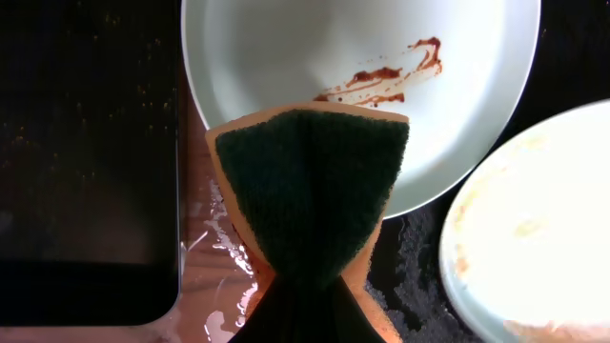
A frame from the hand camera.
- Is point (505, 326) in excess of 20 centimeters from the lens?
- Yes
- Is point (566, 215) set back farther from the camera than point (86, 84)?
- Yes
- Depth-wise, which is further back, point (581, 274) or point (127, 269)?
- Point (581, 274)
